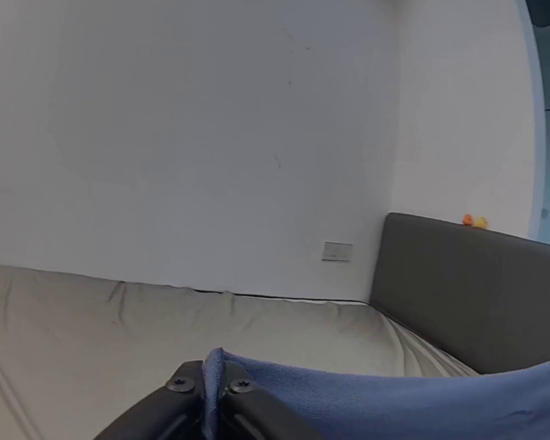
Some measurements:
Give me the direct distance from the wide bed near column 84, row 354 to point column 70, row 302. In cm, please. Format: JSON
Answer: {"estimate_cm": 35.4}
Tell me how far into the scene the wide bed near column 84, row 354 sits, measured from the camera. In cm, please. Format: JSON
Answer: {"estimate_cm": 66.5}
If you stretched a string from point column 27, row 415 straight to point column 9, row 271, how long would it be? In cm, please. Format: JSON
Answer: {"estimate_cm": 93.2}
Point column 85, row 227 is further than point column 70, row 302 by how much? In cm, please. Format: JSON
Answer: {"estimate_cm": 24.0}
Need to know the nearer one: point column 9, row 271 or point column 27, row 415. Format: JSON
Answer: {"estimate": "point column 27, row 415"}
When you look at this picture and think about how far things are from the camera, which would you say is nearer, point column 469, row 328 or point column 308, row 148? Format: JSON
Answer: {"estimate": "point column 469, row 328"}
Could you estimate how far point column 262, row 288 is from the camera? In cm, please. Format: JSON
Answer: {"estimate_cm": 146.1}
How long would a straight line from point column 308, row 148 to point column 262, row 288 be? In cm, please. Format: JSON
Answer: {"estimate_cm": 70.1}
